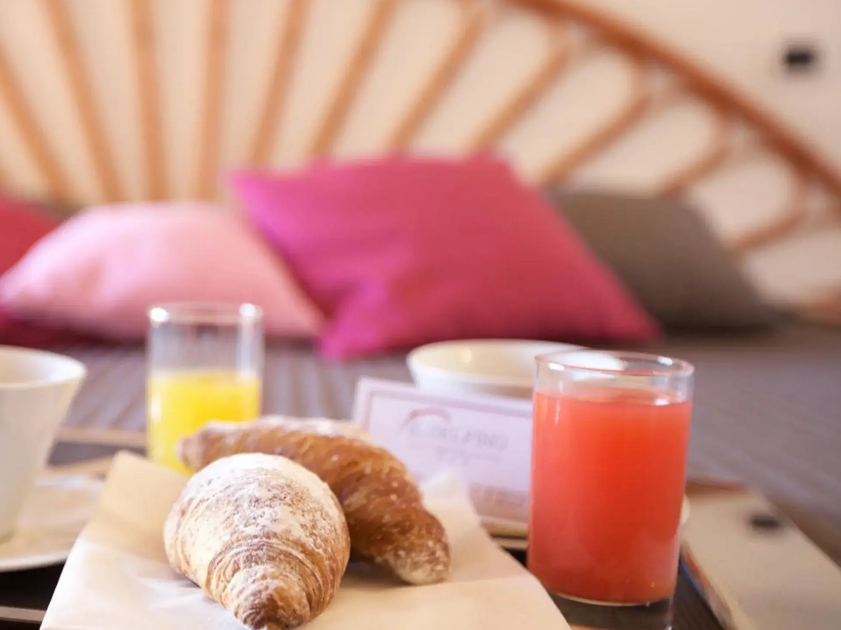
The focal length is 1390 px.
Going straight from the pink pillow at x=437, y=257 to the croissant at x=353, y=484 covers 81.8 centimeters.
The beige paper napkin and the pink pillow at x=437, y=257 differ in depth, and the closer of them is the beige paper napkin.
